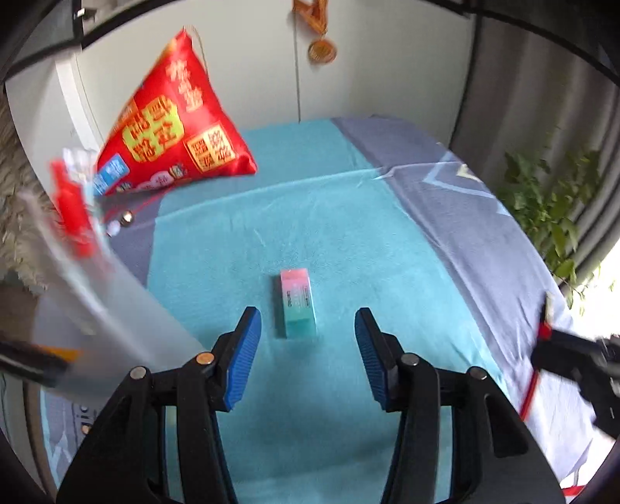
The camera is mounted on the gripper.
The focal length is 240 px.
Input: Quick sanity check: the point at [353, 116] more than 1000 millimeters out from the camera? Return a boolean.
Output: False
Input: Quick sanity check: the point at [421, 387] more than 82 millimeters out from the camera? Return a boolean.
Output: False
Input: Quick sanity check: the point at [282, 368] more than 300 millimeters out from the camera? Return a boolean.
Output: False
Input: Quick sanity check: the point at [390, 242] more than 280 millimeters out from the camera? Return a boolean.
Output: False
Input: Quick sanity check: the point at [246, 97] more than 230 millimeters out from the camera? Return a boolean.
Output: True
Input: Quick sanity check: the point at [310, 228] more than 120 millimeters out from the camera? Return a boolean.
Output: True
